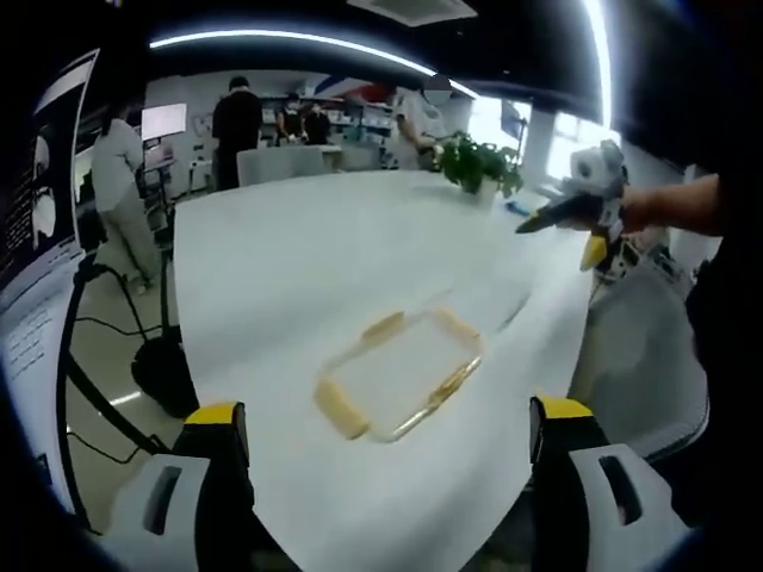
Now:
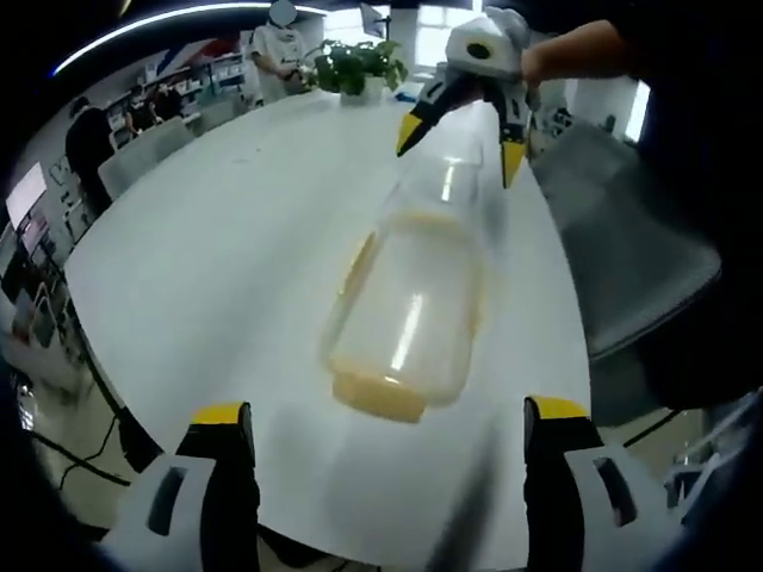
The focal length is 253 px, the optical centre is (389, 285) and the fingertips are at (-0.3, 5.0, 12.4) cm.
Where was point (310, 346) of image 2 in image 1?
[318, 363]
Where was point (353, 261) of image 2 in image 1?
[374, 323]
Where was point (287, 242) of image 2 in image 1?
[349, 291]
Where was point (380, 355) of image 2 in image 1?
[357, 390]
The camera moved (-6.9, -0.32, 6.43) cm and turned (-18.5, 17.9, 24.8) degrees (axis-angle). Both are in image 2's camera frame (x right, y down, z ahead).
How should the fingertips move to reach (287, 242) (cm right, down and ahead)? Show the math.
Same point in image 1: (349, 291)
Lens distortion: too large to triangulate
Depth by eye ≈ 26.1 cm
Right of the camera ≈ -11.2 cm
Down from the camera ≈ -4.8 cm
From the fingertips = (right, down, depth) − fingertips = (-11.2, -4.8, 26.1) − (-0.3, 5.0, 12.4) = (-10.9, -9.8, 13.7) cm
Would the fingertips close on that exact spot? no
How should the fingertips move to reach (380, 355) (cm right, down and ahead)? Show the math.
Same point in image 1: (357, 390)
Lens distortion: small
Corrected for the turn = (357, 390) rotated by (18.5, -17.9, -24.8) degrees = (310, 329)
Shift in x = 310 − 380 = -70 px
Pixels from centre = 310 − 389 = -79 px
Depth = (focal length × move right − pixels from centre × move ahead) / shift = (253 × (-6.9) − (-79) × 6.43) / (-70) = (-1745.7 − (-507.97)) / (-70) = -1237.73 / (-70) = 17.7 cm
Right of the camera = (x − centre x) × depth / focal length = (380 − 389) × 17.7 / 253 = -0.6 cm
Down from the camera = (y − centre y) × depth / focal length = (355 − 285) × 17.7 / 253 = 4.9 cm
From the fingertips = (right, down, depth) − fingertips = (-0.6, 4.9, 17.7) − (-0.3, 5.0, 12.4) = (-0.3, -0.1, 5.3) cm
Would the fingertips close on that exact spot? no
